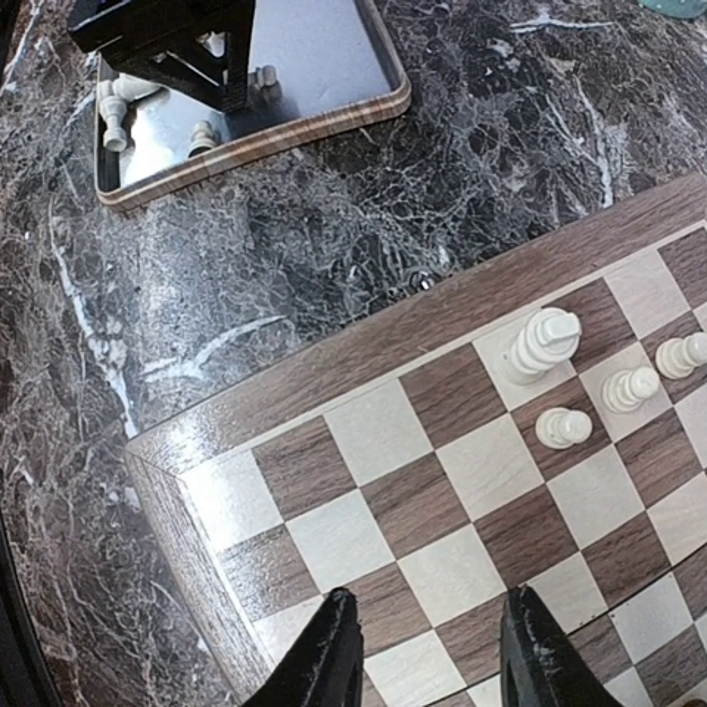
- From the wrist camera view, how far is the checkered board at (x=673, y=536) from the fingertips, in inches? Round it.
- around 5 in
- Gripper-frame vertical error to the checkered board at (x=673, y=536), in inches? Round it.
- 2 in down
